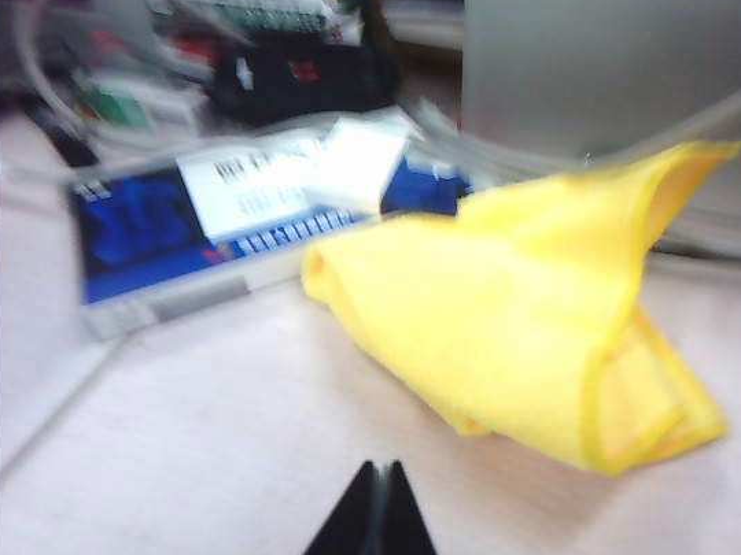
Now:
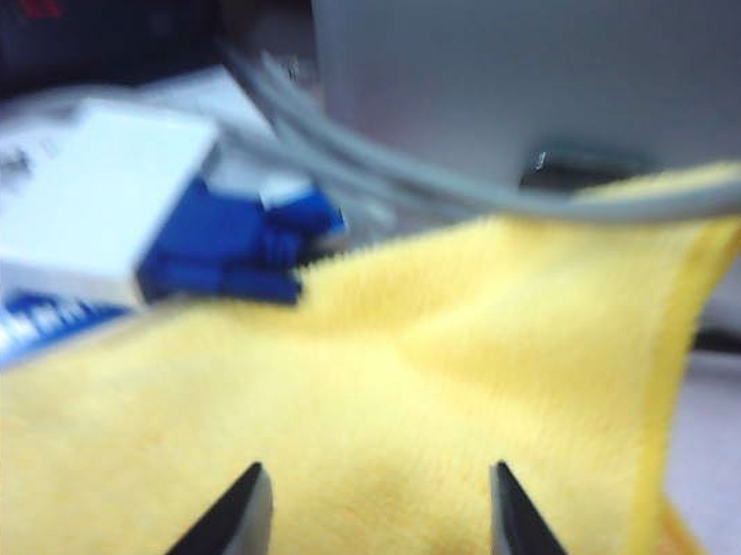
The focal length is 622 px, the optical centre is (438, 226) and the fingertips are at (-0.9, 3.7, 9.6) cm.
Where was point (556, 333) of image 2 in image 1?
[583, 225]
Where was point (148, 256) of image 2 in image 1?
[388, 187]
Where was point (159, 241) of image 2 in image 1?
[393, 181]
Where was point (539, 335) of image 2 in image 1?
[576, 226]
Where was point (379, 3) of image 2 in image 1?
[500, 70]
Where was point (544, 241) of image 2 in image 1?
[580, 185]
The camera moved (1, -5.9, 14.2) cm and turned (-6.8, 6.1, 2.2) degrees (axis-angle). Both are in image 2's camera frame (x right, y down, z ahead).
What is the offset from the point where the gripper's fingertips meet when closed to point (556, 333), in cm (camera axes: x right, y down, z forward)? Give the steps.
In image 1: (583, 225)
Lens distortion: small
Without the rotation = (583, 225) rotated by (6.8, -6.1, -2.2) degrees = (514, 147)
Parallax in y = 147 - 333 = -186 px
Pixels from centre = 147 - 226 = -79 px
Depth = (focal length * move down - pixels from centre * move ahead) / parallax = (622 * (-5.9) - (-79) * 14.2) / (-186) = (-3669.8 - (-1121.8)) / (-186) = -2548 / (-186) = 13.7 cm
Right of the camera = (x - centre x) * depth / focal length = (556 - 438) * 13.7 / 622 = 2.6 cm
Down from the camera = (y - centre y) * depth / focal length = (333 - 226) * 13.7 / 622 = 2.4 cm
From the fingertips = (right, down, depth) - fingertips = (2.6, 2.4, 13.7) - (-0.9, 3.7, 9.6) = (3.5, -1.3, 4.1) cm
Between the fingers? no
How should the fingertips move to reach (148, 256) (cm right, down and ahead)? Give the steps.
In image 1: (388, 187)
Lens distortion: small
Without the rotation = (388, 187) rotated by (6.8, -6.1, -2.2) degrees = (316, 114)
Parallax in x = 316 - 148 = 168 px
Pixels from centre = 316 - 438 = -122 px
Depth = (focal length * move right - pixels from centre * move ahead) / parallax = (622 * 1 - (-122) * 14.2) / 168 = (622 - (-1732.4)) / 168 = 2354.4 / 168 = 14.0 cm
Right of the camera = (x - centre x) * depth / focal length = (148 - 438) * 14.0 / 622 = -6.5 cm
Down from the camera = (y - centre y) * depth / focal length = (256 - 226) * 14.0 / 622 = 0.7 cm
From the fingertips = (right, down, depth) - fingertips = (-6.5, 0.7, 14.0) - (-0.9, 3.7, 9.6) = (-5.6, -3.0, 4.4) cm
Between the fingers? no
